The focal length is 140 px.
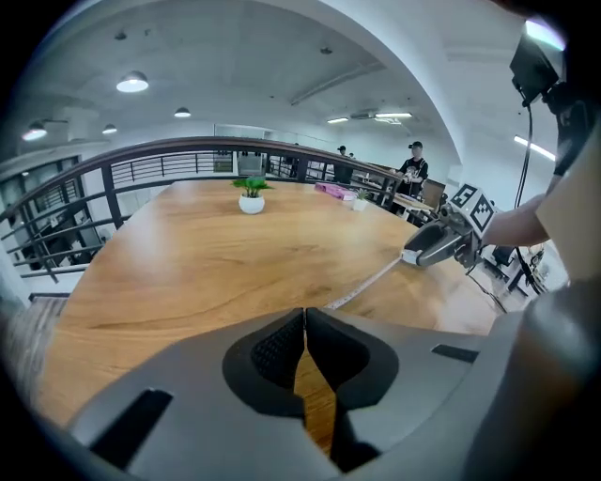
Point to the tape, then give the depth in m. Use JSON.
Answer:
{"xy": [372, 280], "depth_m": 0.212}

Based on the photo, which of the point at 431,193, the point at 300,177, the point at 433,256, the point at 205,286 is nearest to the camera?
the point at 205,286

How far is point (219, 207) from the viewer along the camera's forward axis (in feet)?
1.166

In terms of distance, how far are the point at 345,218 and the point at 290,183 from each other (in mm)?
491

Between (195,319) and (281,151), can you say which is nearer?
(195,319)

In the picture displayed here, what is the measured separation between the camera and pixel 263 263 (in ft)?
0.678

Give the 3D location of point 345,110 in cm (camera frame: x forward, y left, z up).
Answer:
(443.2, -173.0, 519.7)

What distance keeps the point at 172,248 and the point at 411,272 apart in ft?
1.467

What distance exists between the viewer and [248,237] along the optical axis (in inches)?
10.17

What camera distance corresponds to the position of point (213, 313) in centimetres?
12.6

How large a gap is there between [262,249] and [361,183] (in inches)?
86.87

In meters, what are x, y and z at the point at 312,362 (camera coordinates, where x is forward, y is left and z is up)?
(0.106, -0.009, -0.112)

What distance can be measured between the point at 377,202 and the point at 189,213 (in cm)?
200.0

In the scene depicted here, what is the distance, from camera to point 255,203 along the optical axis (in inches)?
12.88

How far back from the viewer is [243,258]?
20.7 centimetres

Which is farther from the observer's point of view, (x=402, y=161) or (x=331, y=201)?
(x=402, y=161)

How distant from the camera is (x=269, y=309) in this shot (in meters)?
0.145

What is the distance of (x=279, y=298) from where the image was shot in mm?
161
